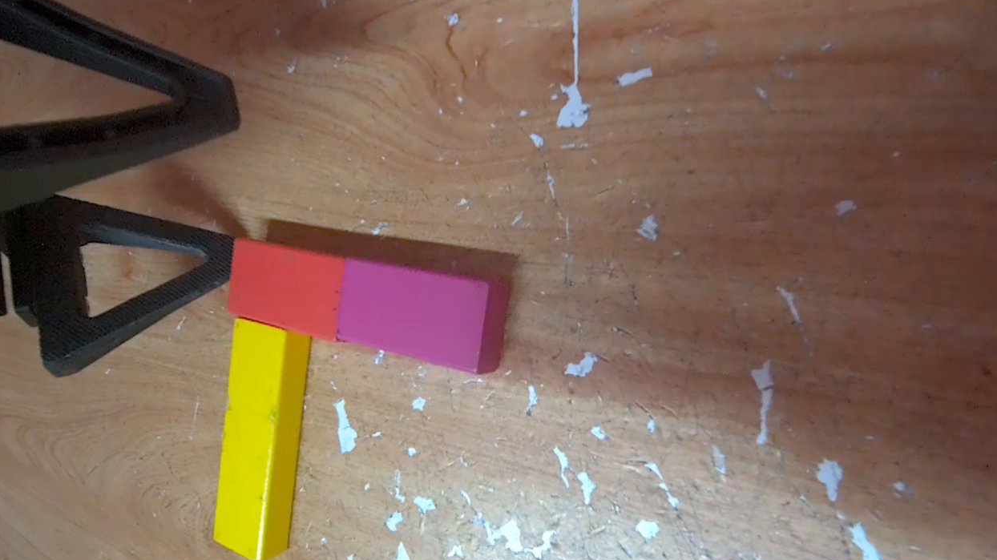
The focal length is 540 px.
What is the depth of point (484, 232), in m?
0.19
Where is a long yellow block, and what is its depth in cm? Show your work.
Position in the image: (270, 353)
Edge pixels: (249, 558), (272, 327)
Span in the image = √((272 - 249)² + (558 - 327)²) = 232 px
Physical span ≈ 9.0 cm
Distance = focal length × physical span / span in the image = 540 × 9.0 / 232 = 20.9 cm
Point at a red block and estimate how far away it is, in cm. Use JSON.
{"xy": [286, 283], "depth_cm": 21.2}
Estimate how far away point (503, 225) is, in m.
0.19
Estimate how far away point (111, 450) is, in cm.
28.9
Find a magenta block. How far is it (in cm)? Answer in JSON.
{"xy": [430, 316], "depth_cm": 18.1}
